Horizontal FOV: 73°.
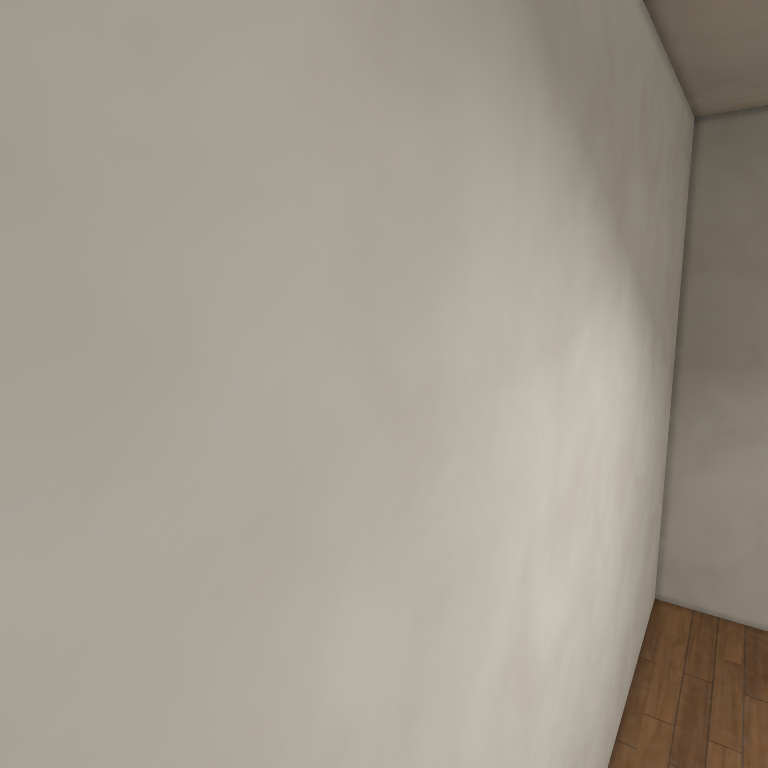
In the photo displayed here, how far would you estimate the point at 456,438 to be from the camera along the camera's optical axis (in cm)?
64.9

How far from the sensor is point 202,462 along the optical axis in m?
0.34

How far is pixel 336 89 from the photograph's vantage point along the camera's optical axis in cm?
41.1

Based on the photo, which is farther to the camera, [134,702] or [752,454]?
[752,454]

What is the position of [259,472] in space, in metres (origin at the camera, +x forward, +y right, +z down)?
(0.381, -0.092, 0.065)

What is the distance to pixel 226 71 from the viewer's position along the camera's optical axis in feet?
1.07

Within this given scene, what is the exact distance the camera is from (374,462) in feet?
1.65

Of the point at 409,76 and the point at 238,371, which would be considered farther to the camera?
the point at 409,76

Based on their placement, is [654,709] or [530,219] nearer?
[530,219]

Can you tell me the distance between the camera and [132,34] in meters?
0.28

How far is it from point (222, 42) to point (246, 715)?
47.0cm

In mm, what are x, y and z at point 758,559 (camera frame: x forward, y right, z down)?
(2698, 1953, 915)

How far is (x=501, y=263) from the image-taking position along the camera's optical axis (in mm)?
716

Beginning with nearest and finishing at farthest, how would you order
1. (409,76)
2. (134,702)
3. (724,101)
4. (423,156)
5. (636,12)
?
(134,702) < (409,76) < (423,156) < (636,12) < (724,101)

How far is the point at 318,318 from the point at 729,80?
7.601 feet

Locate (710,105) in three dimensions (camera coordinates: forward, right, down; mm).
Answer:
(2273, 1434, -1223)

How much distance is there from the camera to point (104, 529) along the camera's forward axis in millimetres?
289

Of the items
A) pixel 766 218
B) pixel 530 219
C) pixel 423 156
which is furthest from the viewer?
pixel 766 218

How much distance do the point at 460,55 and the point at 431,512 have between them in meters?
0.52

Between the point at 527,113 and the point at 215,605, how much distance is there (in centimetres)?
73.9

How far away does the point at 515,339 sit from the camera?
0.79 meters

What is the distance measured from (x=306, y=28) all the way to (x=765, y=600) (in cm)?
341.8

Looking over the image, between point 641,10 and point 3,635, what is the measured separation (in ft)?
5.60
